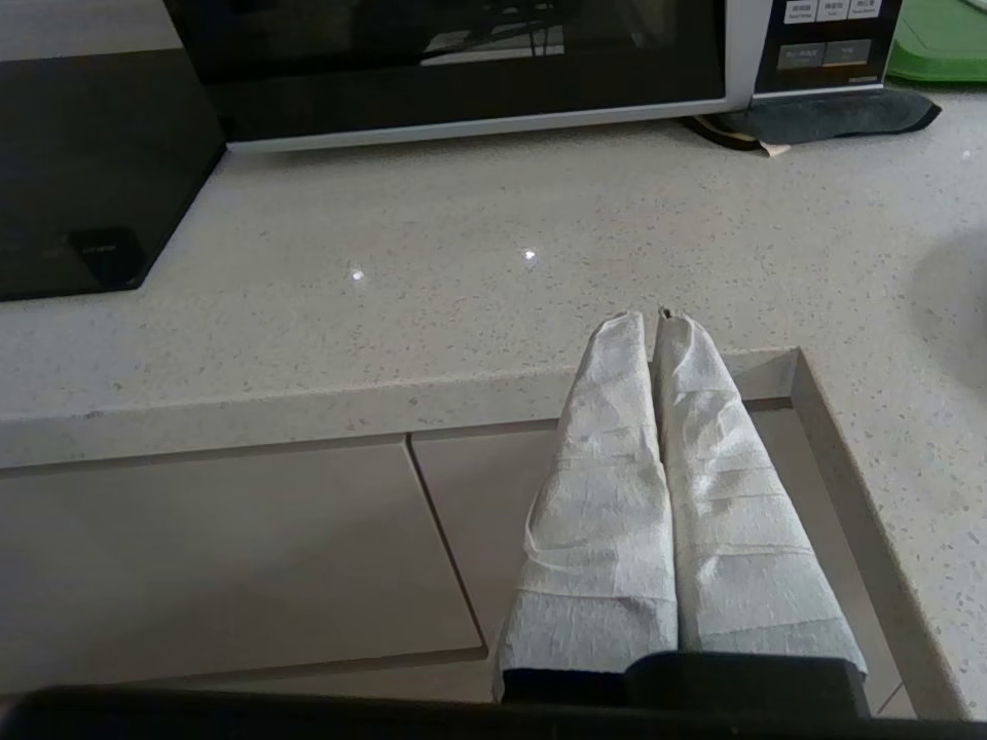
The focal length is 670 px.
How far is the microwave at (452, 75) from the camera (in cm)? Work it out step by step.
Actual span: about 49.1 cm
Endpoints: (197, 75), (883, 75)
Span in the image = 883 - 197 = 686 px
Depth = focal length * actual span / span in the image = 670 * 49.1 / 686 = 48.0 cm
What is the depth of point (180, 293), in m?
0.40
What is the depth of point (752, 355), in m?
0.35
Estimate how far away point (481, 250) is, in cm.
41.9
